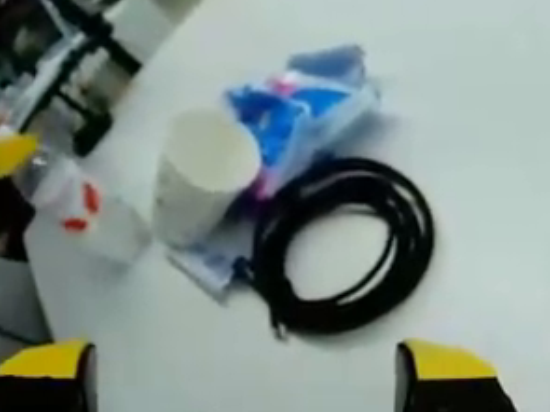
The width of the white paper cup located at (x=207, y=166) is 50 millimeters.
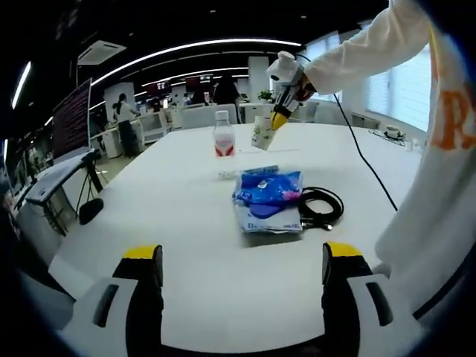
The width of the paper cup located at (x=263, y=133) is 56 millimeters.
